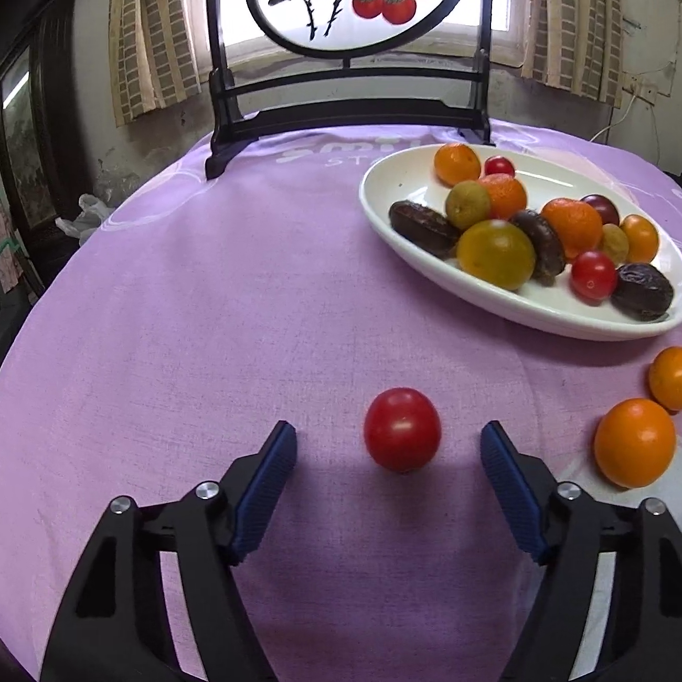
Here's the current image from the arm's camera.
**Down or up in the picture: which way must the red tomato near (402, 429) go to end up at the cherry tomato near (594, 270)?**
up

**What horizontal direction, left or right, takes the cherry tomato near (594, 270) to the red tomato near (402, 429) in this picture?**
left

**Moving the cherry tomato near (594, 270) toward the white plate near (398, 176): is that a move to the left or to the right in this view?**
left

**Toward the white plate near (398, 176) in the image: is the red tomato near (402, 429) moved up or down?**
up

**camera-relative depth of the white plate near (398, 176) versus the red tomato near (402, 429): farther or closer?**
farther

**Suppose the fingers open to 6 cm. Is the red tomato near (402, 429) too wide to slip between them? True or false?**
false

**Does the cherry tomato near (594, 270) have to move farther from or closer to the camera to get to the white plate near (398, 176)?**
farther

